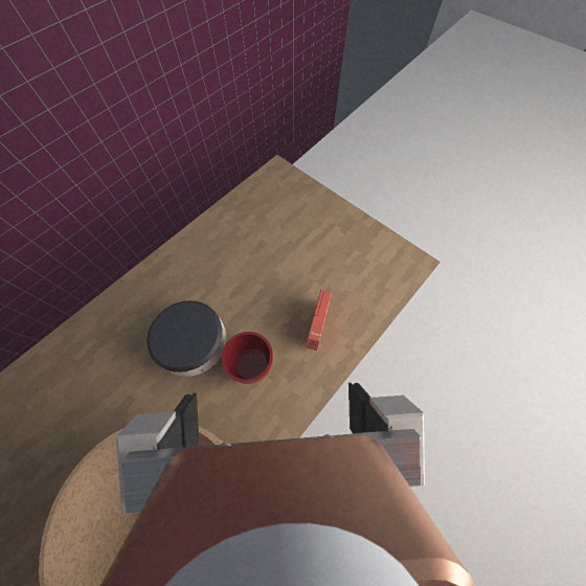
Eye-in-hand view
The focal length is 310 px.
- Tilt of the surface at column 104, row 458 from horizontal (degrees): 82
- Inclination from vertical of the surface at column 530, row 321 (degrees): 90
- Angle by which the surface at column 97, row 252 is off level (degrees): 90
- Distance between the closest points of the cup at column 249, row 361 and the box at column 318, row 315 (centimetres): 4.1
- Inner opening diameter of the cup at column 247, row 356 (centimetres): 4.9
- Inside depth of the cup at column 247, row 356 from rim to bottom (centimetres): 3.7
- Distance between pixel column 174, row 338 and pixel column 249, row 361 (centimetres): 9.0
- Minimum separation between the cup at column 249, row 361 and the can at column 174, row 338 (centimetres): 0.9
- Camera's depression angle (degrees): 65
